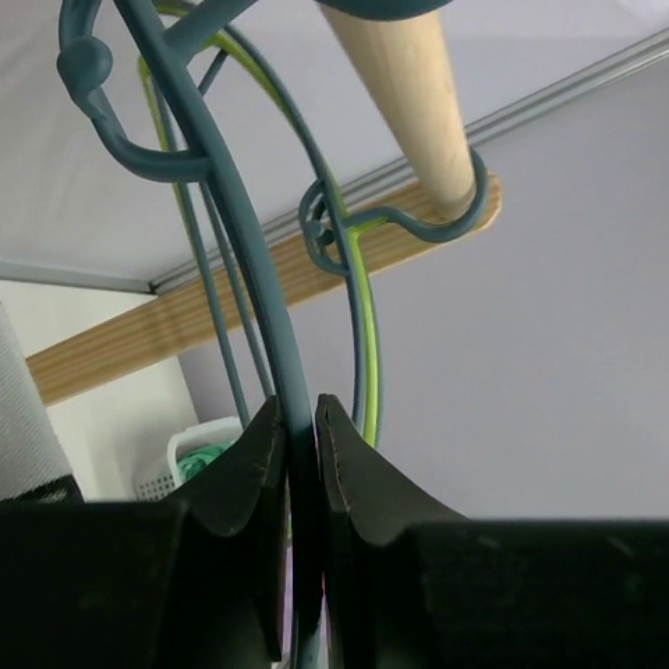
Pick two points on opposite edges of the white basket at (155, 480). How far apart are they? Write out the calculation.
Physical size ~ 18.3 cm
Opposite edges: (135, 494), (228, 418)
Size in pixels = sqrt((228 - 135)**2 + (494 - 418)**2) = 120 px
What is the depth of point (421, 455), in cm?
92.7
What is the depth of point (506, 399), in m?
0.876
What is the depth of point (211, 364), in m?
1.063
